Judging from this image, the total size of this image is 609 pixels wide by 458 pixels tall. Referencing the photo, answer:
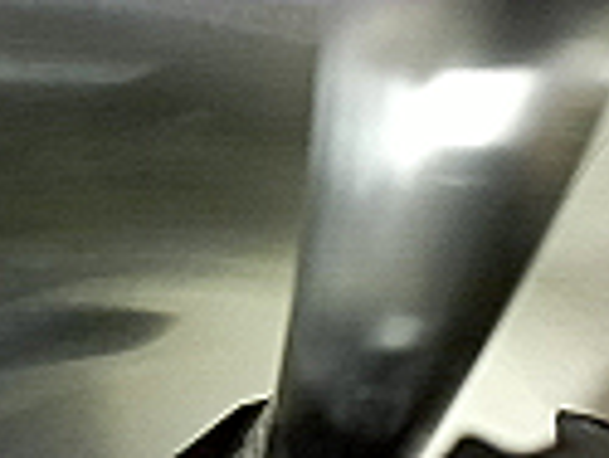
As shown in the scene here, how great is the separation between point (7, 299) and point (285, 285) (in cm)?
10.2

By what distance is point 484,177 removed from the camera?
0.054m

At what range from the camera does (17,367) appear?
0.172m

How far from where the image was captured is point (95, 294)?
0.550 ft

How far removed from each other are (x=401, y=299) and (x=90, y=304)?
141 millimetres

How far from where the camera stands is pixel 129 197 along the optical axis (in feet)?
0.494

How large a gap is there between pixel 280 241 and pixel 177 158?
0.182ft

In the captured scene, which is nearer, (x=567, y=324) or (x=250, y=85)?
(x=250, y=85)

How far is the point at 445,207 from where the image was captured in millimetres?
55

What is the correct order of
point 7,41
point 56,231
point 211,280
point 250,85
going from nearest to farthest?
point 7,41
point 250,85
point 56,231
point 211,280

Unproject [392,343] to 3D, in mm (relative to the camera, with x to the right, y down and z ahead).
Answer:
(14, 18, 67)

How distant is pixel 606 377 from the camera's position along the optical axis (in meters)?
0.704

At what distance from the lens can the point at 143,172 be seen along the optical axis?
14.5 cm

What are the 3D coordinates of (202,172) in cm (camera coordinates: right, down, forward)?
(-3.4, -1.9, 15.2)

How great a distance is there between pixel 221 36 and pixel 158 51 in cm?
1.6

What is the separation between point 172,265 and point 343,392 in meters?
0.115

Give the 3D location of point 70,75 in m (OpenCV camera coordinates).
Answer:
(-0.056, -0.037, 0.112)

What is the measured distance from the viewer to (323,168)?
0.063m

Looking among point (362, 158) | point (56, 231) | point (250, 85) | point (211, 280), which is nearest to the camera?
point (362, 158)

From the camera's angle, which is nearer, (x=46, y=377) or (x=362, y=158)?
(x=362, y=158)

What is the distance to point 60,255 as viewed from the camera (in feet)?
0.514

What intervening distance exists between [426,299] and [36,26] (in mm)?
100
